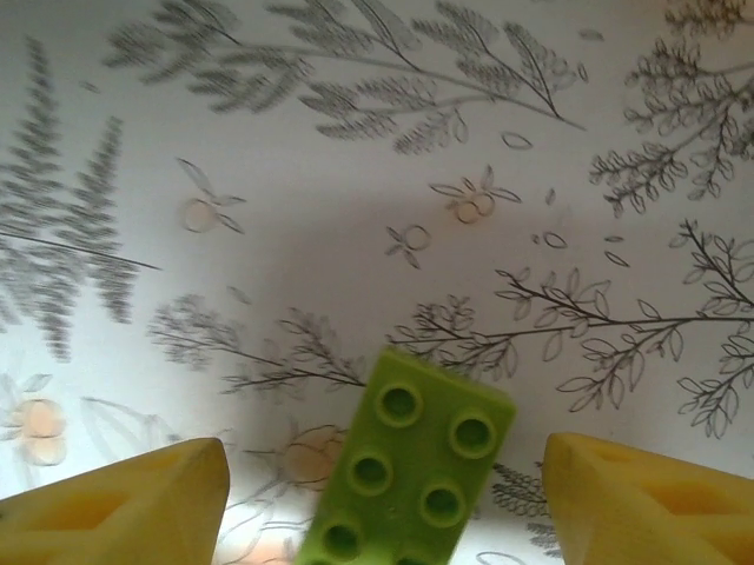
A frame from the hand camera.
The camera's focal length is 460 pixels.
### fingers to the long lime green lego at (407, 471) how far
0.007m

